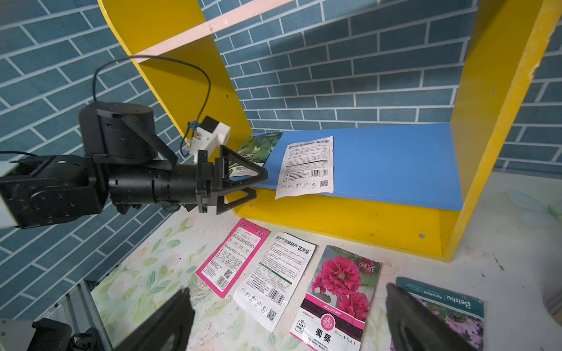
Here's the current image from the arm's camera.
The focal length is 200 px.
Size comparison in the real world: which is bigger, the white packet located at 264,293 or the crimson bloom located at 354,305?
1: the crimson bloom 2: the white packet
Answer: 2
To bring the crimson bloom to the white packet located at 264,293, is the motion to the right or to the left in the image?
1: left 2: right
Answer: 1
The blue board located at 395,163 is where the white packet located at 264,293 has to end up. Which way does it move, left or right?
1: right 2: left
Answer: 1
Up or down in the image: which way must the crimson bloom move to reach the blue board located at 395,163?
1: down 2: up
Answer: 2
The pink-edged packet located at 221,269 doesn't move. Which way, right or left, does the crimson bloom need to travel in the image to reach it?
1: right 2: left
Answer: 2
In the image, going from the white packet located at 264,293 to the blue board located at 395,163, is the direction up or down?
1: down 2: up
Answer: 2
